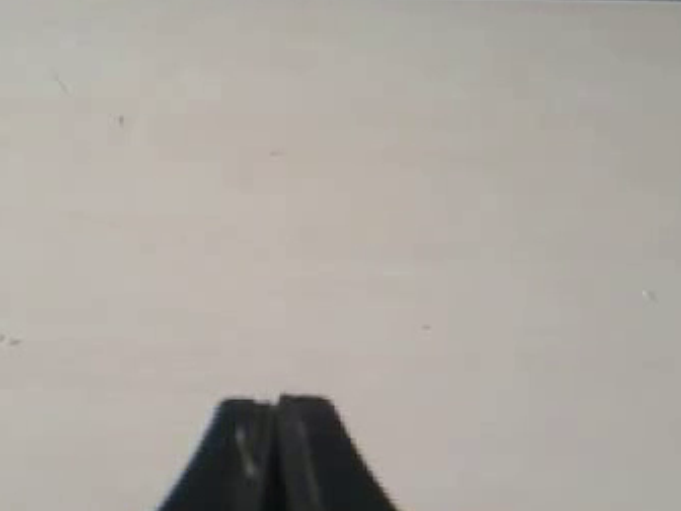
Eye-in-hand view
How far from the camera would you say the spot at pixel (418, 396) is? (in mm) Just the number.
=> 371
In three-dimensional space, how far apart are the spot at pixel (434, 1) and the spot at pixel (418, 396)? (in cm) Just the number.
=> 36.7
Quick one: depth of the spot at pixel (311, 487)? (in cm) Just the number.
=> 9.4
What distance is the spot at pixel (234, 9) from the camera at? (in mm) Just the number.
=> 635
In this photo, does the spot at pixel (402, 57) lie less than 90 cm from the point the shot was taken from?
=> yes
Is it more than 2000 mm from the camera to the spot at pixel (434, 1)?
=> no
